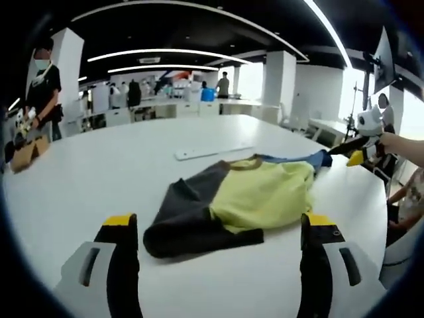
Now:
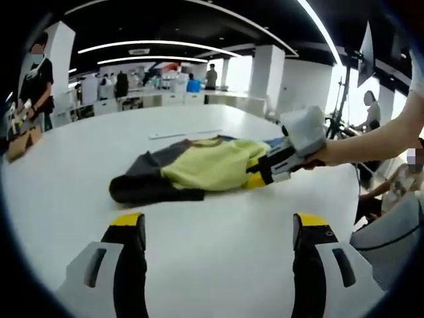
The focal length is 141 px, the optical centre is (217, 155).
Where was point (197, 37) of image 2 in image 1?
[207, 45]
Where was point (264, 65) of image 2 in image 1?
[276, 72]
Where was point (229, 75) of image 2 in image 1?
[241, 83]
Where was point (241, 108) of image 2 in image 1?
[257, 117]
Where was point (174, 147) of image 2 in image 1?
[210, 171]
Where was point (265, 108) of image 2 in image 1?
[280, 116]
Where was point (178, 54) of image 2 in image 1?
[189, 63]
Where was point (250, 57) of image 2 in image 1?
[261, 63]
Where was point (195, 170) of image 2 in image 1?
[250, 207]
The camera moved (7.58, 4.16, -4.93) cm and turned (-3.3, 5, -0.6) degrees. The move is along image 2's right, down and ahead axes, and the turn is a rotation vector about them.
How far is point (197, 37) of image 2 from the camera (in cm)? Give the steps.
Same point in image 1: (207, 45)
Lens distortion: too large to triangulate
Estimated depth ≈ 355.5 cm
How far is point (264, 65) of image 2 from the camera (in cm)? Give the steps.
Same point in image 1: (276, 72)
Lens distortion: too large to triangulate
Estimated depth ≈ 360.7 cm
